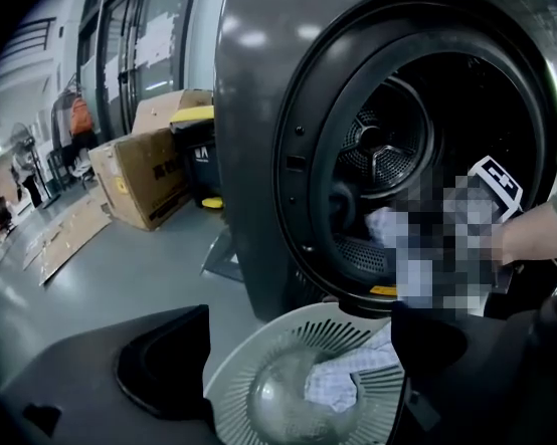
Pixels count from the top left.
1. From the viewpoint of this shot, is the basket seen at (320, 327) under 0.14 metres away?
no
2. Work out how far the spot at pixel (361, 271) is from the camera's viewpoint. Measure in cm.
22.3
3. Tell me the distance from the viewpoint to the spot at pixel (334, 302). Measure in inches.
7.9
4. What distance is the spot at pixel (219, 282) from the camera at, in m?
0.542
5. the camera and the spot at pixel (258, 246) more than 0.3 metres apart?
no
